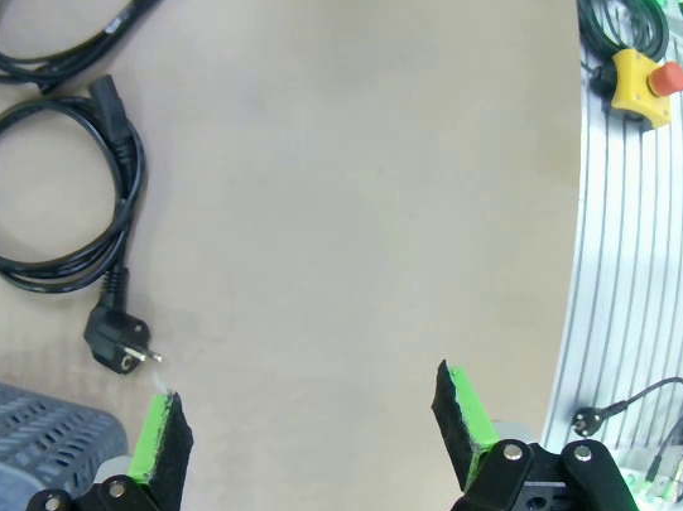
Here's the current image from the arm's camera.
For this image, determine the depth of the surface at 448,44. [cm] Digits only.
30.9
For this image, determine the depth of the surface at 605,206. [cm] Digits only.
48.0
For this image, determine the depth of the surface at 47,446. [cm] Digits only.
19.8
